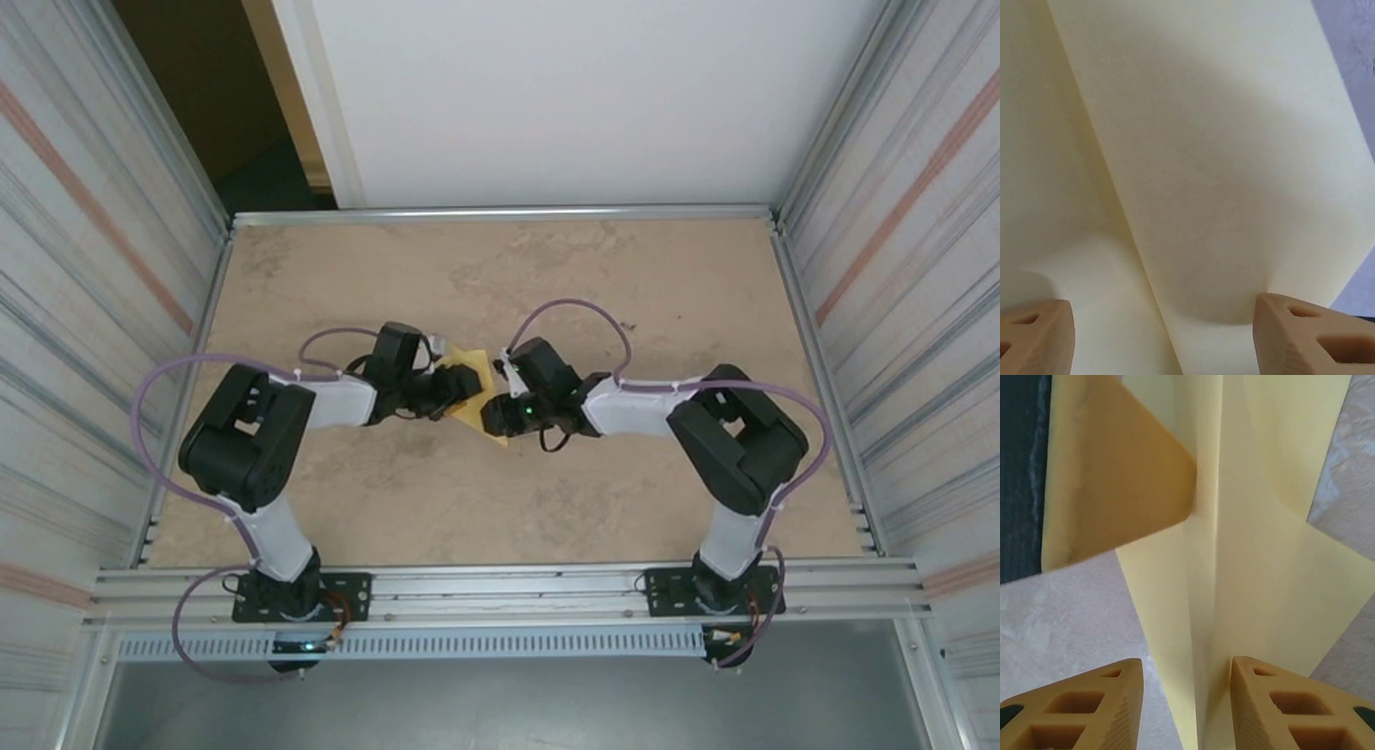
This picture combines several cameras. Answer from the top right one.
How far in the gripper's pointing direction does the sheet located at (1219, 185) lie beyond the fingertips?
3.2 cm

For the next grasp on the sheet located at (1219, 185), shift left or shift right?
Right

